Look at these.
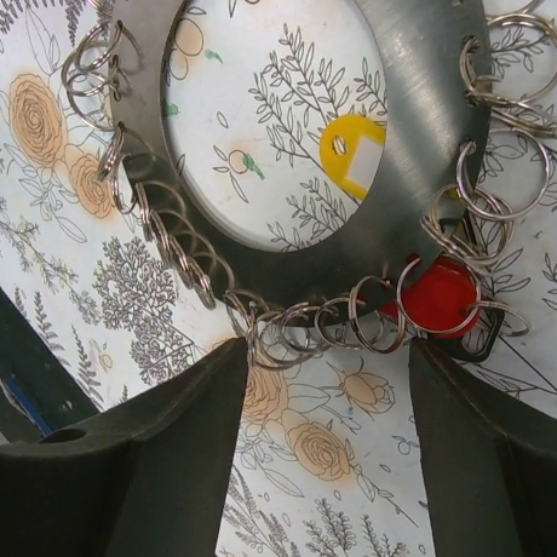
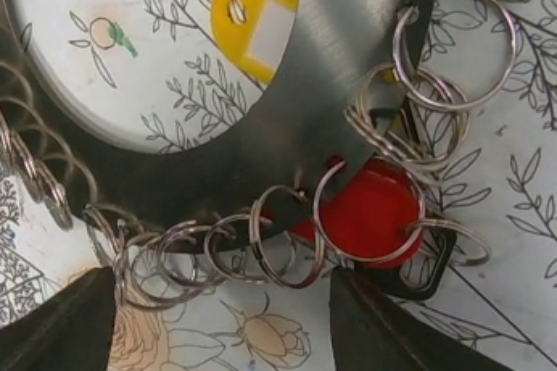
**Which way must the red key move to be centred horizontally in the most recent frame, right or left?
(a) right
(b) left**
(b)

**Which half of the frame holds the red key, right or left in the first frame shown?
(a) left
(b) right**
(b)

